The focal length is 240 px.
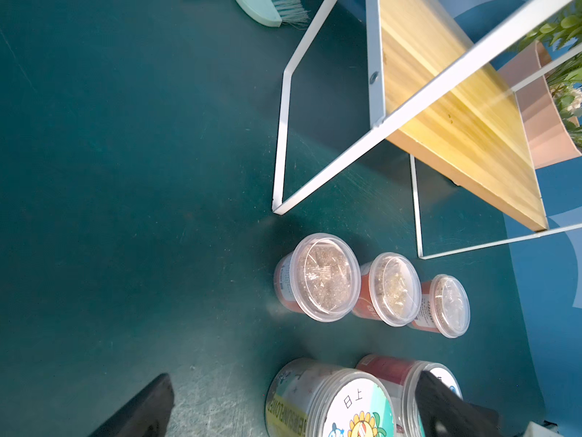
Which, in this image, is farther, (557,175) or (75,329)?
(557,175)

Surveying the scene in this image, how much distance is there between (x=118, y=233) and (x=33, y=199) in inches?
2.20

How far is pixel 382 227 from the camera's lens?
371mm

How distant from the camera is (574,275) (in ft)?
1.768

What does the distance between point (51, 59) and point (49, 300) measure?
0.181 m

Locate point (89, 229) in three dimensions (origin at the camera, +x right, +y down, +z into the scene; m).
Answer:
(-0.156, 0.009, 0.191)

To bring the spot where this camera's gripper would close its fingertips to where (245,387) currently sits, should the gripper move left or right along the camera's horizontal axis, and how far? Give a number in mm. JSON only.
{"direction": "left", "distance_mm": 43}

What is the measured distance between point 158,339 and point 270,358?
0.338ft

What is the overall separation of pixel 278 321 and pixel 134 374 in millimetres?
126

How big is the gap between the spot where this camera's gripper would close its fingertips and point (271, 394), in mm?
159

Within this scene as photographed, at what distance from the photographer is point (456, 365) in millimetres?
383

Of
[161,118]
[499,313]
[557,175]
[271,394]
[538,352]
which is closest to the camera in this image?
[271,394]

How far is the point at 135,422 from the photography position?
67 mm

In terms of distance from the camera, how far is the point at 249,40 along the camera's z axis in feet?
1.070

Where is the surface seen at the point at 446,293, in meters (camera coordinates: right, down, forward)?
(0.205, 0.094, 0.314)

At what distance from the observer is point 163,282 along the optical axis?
8.12 inches

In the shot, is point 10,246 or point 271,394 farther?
point 271,394

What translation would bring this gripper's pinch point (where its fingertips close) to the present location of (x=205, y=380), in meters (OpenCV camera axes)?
(-0.075, 0.073, 0.110)

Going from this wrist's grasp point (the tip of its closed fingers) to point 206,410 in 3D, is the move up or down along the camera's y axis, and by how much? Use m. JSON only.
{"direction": "down", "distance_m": 0.094}

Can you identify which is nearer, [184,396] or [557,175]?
[184,396]

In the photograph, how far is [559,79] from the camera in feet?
1.345

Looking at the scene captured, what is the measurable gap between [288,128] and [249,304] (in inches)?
8.23

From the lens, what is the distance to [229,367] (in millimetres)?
214

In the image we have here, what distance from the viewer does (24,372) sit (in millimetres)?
154

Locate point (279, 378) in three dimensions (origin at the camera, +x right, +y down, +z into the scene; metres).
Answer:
(-0.011, 0.143, 0.224)

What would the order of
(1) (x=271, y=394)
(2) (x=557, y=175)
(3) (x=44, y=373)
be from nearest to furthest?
(3) (x=44, y=373) < (1) (x=271, y=394) < (2) (x=557, y=175)

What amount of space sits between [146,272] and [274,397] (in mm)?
152
